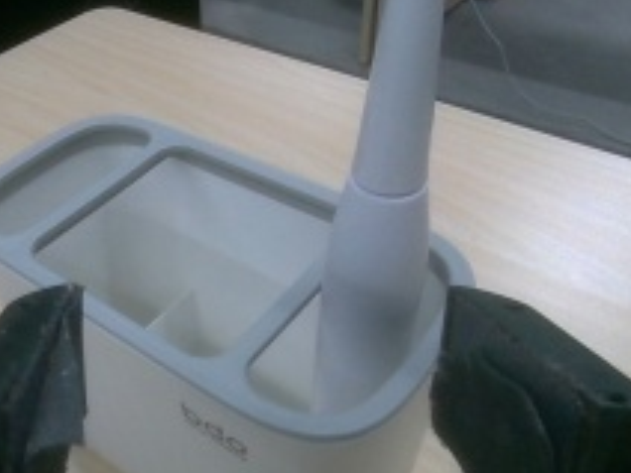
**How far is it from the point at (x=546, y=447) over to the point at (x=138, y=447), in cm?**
Approx. 15.9cm.

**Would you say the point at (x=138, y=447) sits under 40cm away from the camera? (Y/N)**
Y.

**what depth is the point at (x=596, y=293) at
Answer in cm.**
Approx. 33.1cm.

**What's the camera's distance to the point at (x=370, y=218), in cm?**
Approx. 14.0cm.

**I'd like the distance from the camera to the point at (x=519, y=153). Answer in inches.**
Approx. 16.3in.

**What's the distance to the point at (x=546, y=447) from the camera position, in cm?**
Approx. 7.6cm.

